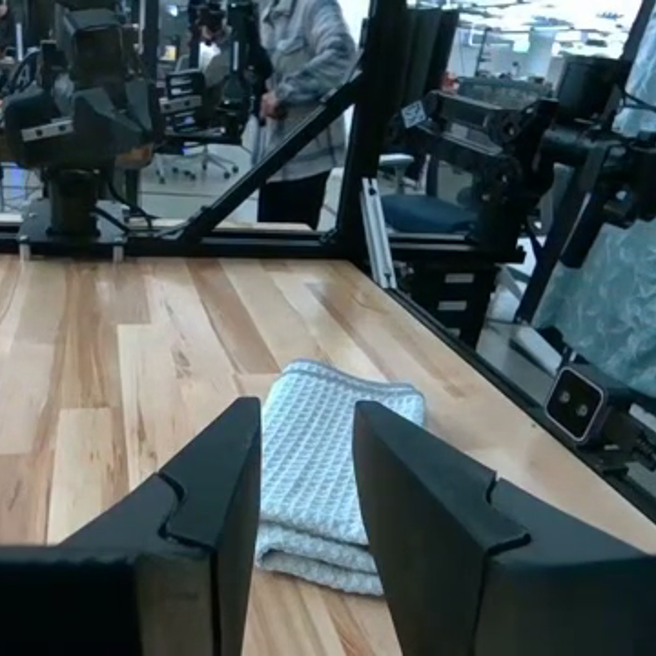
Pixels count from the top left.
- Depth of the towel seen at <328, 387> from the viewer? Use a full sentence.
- The photo places the towel seen at <328, 387> at a depth of 42.5 centimeters.
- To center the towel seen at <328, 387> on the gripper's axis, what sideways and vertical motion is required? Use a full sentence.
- In the gripper frame, pointing the fingers straight at the towel seen at <328, 387> calls for a shift of 3.9 centimeters right and 12.5 centimeters down.
